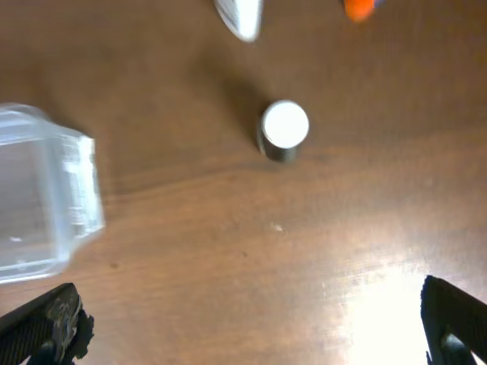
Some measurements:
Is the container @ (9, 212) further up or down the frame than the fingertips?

Up

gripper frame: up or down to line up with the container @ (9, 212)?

Down

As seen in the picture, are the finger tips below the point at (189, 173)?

Yes

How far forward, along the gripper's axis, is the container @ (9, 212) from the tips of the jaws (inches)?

Roughly 9.1 inches

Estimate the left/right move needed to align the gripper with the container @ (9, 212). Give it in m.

0.245 meters to the left

